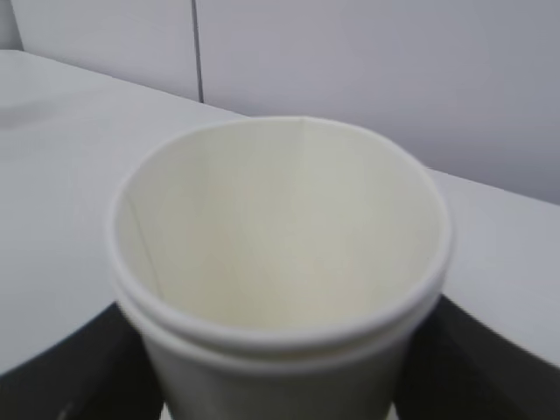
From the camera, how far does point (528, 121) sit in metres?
0.28

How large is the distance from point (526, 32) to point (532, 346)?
0.617ft

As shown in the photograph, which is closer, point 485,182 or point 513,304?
point 513,304

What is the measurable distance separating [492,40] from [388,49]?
6.8cm

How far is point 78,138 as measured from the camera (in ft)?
1.15

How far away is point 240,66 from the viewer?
1.307 feet

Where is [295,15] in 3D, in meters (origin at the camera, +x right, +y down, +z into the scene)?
(0.011, -0.142, 0.344)

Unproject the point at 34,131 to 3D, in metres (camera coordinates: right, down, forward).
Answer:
(-0.207, -0.052, 0.363)

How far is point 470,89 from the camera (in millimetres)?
290

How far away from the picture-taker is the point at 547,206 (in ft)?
0.83

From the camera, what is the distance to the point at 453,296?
0.618 feet

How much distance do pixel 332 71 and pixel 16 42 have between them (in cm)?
57.4

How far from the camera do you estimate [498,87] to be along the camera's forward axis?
0.28 m

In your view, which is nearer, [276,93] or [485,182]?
[485,182]

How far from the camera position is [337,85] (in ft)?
1.14

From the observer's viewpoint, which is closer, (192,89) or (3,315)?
(3,315)

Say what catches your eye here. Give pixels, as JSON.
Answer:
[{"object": "paper cup", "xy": [280, 263]}]

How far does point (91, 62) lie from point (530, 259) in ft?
1.77
